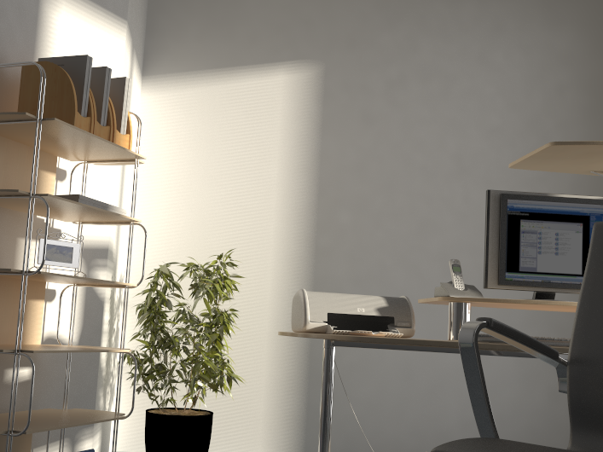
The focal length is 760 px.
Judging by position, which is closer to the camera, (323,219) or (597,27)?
(323,219)

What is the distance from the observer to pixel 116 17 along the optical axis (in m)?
3.51

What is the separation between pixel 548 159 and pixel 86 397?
2.18 m

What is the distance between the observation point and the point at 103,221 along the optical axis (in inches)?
117

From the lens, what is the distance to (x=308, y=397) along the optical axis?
4.25 m

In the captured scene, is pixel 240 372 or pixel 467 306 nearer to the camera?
pixel 467 306

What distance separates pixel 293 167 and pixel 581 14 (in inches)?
81.7

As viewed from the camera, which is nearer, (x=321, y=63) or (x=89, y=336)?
(x=89, y=336)

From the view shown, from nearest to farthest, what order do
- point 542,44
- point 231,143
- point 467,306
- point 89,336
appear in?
point 467,306 < point 89,336 < point 231,143 < point 542,44

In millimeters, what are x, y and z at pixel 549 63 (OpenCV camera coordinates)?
(1533, -1002, 4698)

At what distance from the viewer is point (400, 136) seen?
4.52 meters

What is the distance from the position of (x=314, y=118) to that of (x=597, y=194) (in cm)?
180

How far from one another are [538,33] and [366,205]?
155cm

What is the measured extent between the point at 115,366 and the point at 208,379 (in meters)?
0.76

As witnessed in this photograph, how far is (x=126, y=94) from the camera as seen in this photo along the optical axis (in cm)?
294

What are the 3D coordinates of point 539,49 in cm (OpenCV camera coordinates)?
(147, -109, 470)

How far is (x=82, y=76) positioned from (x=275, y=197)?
1.82 m

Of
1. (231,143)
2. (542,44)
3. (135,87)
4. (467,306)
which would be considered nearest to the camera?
(467,306)

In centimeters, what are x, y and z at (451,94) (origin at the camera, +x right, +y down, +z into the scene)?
(91, -80, 459)

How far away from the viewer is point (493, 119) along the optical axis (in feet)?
15.1

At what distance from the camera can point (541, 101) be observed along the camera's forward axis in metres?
4.66

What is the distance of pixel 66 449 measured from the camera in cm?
316

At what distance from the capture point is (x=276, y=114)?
4446mm
